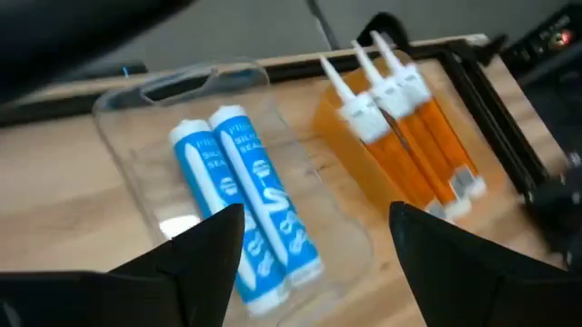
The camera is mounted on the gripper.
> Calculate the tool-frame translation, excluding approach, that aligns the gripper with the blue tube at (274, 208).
Left by 3.1 cm and down by 9.7 cm.
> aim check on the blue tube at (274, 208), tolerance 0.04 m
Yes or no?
No
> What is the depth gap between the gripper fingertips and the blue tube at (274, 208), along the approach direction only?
19.0 cm.
